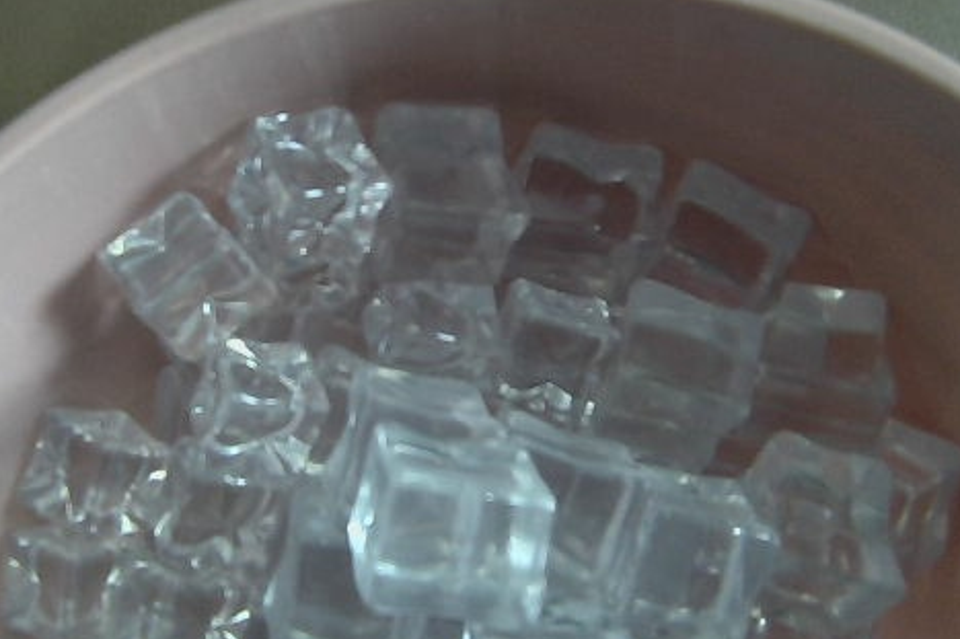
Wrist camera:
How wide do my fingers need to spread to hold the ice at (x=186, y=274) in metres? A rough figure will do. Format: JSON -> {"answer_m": 0.02}
